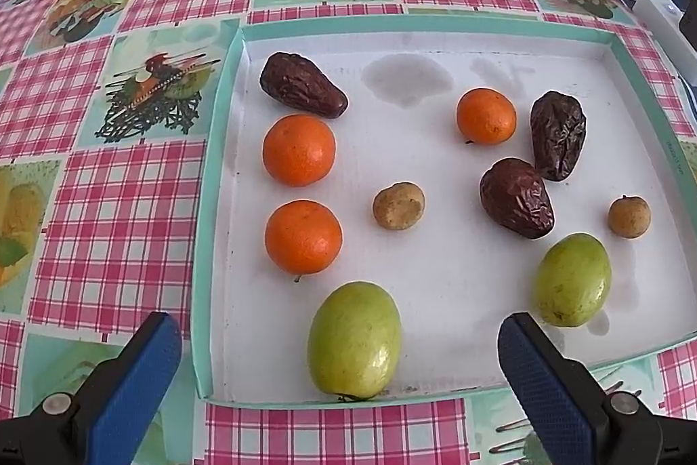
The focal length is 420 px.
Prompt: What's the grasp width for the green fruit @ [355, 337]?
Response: Around 1.5 in, I'd say.

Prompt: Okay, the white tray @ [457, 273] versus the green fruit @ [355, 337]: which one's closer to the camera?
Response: the green fruit

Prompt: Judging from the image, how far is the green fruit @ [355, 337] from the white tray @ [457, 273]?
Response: ~2.9 in

